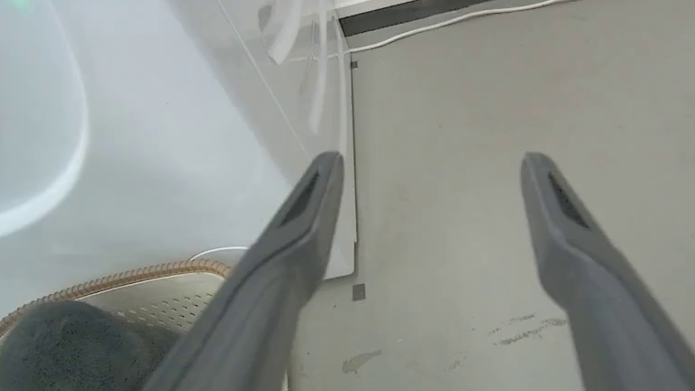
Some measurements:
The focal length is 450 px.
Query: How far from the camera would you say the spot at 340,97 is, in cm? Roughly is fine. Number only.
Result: 68
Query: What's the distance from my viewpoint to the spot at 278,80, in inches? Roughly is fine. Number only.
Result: 17
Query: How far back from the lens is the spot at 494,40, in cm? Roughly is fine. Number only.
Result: 75
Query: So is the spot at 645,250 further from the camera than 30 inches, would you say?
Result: No.
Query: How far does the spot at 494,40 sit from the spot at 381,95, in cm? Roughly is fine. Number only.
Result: 23
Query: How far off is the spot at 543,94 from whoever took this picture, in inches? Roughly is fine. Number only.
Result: 26
